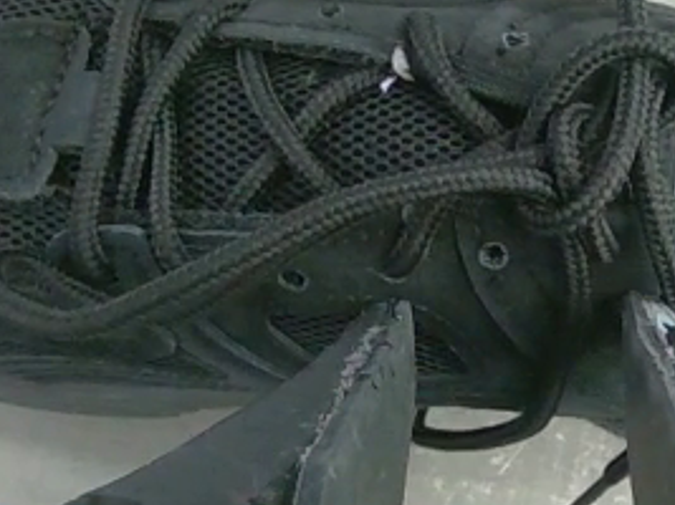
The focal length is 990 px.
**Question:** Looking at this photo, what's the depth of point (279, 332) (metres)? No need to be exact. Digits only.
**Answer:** 0.16

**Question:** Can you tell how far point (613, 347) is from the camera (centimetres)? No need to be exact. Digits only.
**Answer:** 15

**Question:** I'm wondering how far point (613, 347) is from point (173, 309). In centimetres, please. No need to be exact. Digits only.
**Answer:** 7

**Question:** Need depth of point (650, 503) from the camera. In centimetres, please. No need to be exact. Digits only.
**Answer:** 11

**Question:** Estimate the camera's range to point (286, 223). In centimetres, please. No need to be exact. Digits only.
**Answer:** 14

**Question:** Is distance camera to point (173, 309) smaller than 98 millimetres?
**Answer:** No

